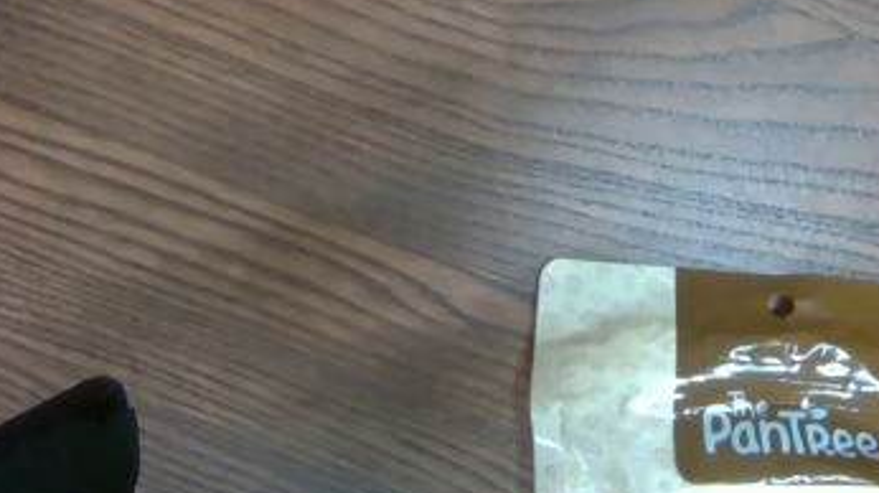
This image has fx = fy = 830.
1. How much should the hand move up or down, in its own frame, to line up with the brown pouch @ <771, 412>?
Move the gripper 11.1 centimetres down.
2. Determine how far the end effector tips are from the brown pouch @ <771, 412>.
Estimated at 17.1 centimetres.
